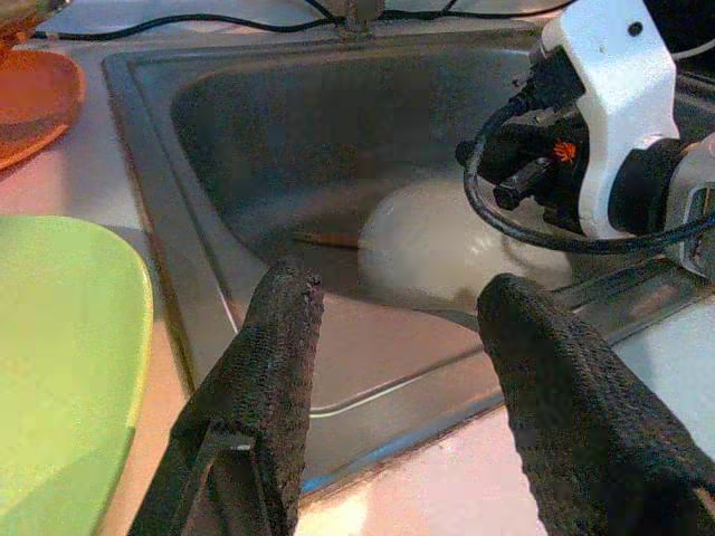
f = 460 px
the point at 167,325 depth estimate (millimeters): 178
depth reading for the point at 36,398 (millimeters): 145
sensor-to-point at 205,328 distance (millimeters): 175
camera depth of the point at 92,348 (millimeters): 158
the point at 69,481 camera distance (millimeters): 125
